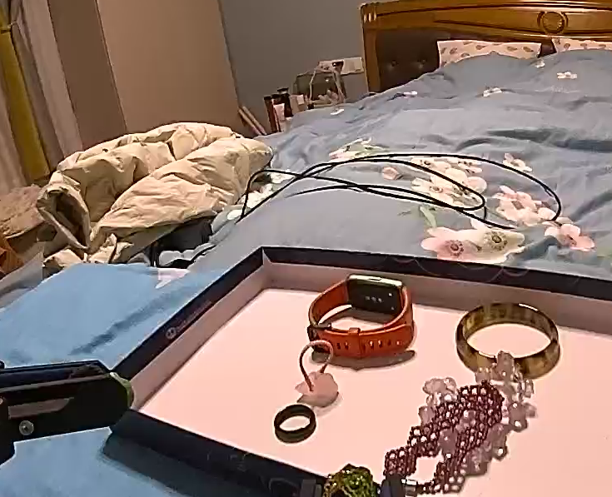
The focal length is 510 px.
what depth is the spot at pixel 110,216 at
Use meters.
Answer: 0.869
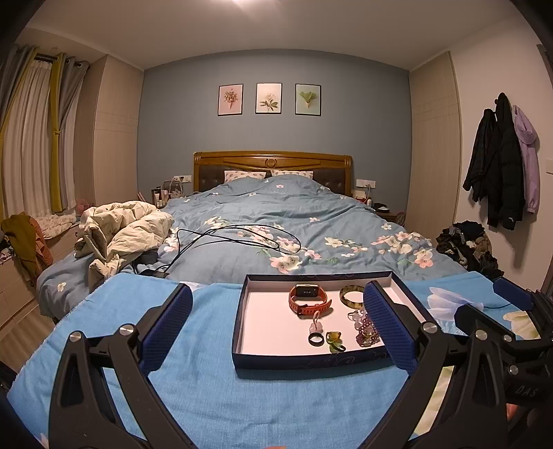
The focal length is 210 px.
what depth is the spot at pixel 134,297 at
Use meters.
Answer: 0.318
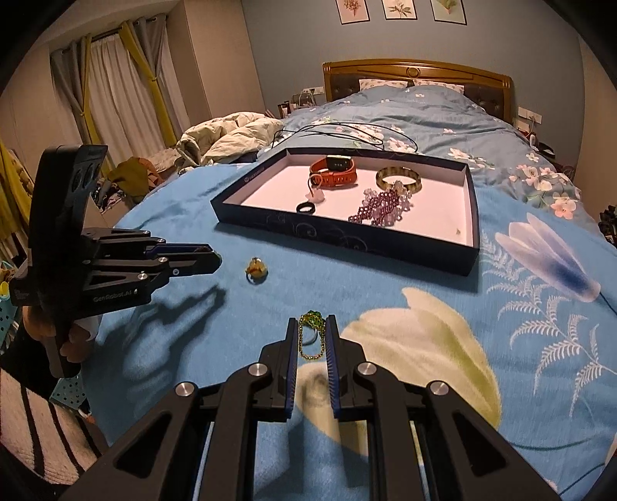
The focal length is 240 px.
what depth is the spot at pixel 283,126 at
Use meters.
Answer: 0.995
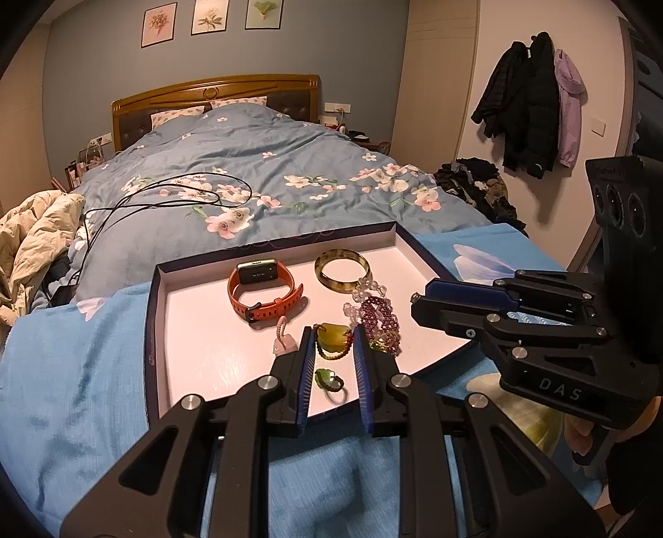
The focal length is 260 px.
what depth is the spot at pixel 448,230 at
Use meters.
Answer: 0.610
